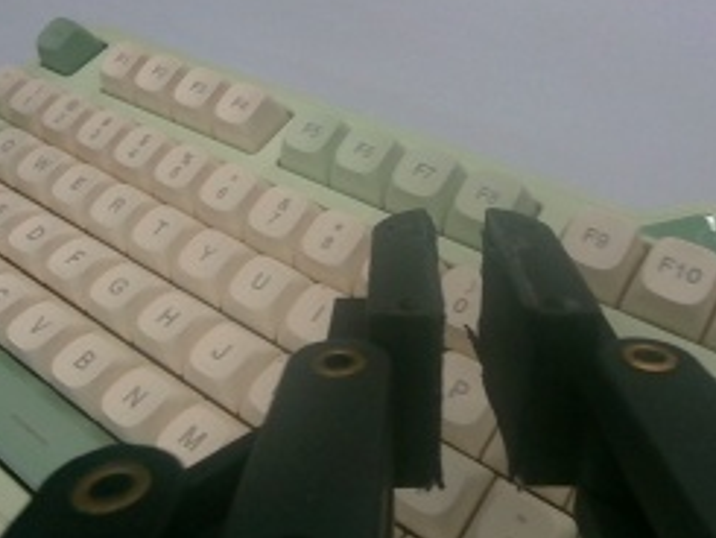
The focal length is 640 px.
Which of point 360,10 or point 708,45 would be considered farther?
point 360,10

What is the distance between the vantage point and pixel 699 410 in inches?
2.46

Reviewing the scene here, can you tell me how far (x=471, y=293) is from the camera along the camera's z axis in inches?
5.43

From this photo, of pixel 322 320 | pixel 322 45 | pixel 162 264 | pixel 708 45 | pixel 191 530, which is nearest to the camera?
pixel 191 530

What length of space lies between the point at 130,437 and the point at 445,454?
0.224 ft

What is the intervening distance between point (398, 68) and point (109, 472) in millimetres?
225

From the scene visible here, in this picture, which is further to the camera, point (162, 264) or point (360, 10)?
point (360, 10)

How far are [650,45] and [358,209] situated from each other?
153 millimetres

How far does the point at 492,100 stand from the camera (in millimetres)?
237

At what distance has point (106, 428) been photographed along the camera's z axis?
0.148 m

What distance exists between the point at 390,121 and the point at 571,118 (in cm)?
6.7

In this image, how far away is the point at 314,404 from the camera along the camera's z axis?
6.7cm

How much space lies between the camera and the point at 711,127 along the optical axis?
20.8cm

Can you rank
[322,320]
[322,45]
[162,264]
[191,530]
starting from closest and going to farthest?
[191,530] → [322,320] → [162,264] → [322,45]

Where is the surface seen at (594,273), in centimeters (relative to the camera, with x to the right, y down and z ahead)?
(5.2, 0.1, 13.6)

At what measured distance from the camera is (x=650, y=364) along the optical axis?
7.1cm

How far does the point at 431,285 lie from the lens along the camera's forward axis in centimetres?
8.1

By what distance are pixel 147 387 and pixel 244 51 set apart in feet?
0.609

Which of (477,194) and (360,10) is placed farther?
(360,10)

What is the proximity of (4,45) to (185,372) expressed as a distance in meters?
0.257

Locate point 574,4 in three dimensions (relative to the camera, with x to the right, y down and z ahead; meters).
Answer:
(0.094, -0.115, 0.268)

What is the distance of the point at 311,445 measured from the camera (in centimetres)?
6.2

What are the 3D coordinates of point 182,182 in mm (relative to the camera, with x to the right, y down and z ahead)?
(-49, -24, 182)
